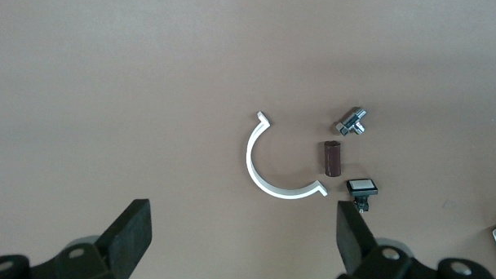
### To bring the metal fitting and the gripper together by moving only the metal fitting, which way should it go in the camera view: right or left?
left

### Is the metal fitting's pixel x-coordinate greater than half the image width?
yes

